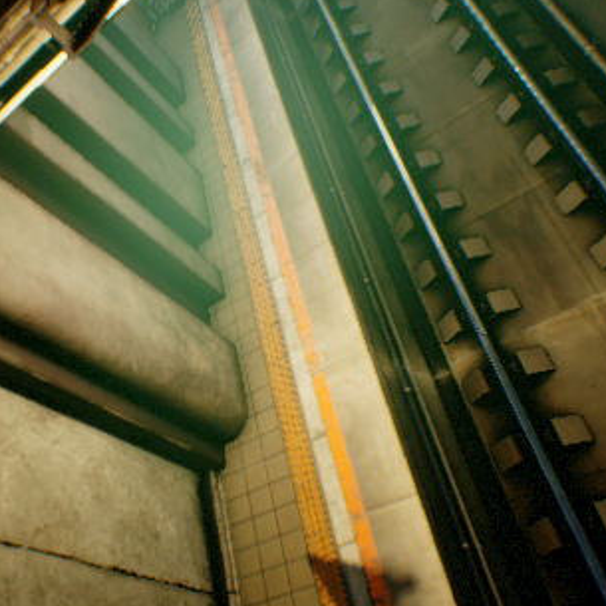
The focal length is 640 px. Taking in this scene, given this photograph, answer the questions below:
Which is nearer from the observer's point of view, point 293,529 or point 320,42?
point 293,529

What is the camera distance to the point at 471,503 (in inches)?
314

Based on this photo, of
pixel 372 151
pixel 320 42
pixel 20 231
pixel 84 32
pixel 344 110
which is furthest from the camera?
pixel 320 42

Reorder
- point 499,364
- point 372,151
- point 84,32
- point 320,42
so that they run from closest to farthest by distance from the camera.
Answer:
point 84,32, point 499,364, point 372,151, point 320,42

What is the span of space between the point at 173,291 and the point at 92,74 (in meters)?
3.69

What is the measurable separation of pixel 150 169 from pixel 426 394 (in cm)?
537

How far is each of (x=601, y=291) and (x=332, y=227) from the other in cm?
378

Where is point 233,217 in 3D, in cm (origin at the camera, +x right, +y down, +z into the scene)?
(-126, -143, 1098)

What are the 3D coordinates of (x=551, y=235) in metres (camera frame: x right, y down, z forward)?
(3.18, -0.85, 9.35)

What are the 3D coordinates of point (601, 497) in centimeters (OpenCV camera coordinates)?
(317, 217, 752)

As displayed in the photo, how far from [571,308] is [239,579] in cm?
535

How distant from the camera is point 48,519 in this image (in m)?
5.74

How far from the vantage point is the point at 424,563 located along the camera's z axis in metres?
6.80

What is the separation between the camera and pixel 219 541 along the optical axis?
7.91m

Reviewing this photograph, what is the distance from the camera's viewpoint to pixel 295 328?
9.15 meters

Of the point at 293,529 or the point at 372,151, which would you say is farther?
the point at 372,151

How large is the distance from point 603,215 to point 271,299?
4.41m

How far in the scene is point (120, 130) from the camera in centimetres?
975

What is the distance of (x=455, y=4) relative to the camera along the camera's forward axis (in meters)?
12.3

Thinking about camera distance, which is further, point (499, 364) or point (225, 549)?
point (499, 364)

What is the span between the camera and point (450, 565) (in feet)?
23.0

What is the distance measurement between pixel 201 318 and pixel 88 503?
4040 mm

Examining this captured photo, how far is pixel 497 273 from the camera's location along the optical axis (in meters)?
9.47
